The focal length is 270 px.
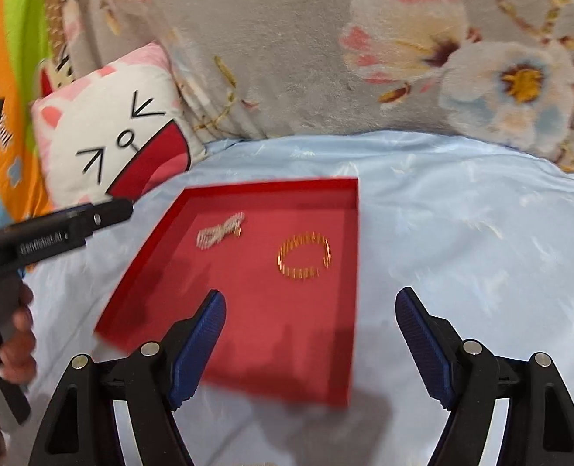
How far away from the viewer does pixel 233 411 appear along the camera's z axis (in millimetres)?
183

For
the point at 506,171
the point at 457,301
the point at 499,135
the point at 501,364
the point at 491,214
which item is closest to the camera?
the point at 501,364

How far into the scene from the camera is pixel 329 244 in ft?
0.978

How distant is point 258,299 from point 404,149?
288mm

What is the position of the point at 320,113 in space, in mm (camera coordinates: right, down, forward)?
(54, -200, 420)

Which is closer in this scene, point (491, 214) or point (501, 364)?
point (501, 364)

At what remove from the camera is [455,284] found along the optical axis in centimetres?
22.0

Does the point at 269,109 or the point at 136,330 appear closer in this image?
the point at 136,330

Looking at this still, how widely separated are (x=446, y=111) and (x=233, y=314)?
1.276 ft

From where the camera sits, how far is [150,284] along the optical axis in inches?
11.60

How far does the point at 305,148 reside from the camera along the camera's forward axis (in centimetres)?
42.2

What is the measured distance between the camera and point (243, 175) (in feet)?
1.347

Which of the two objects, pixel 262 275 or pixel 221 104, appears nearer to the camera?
pixel 262 275

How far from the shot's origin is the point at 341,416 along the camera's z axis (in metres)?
0.167

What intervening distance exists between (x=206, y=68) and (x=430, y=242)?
0.472 m

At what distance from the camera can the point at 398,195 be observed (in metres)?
0.315

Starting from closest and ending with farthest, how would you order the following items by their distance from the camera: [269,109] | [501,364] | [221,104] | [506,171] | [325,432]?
1. [501,364]
2. [325,432]
3. [506,171]
4. [269,109]
5. [221,104]

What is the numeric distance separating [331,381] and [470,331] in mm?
129

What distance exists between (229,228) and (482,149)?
377 mm

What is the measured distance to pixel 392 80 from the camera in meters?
0.317

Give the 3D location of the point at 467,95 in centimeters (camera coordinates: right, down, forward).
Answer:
(24.6, -19.1, 27.7)

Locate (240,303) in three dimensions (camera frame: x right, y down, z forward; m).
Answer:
(-0.048, 0.071, 0.265)

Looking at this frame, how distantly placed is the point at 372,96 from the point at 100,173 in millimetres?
481
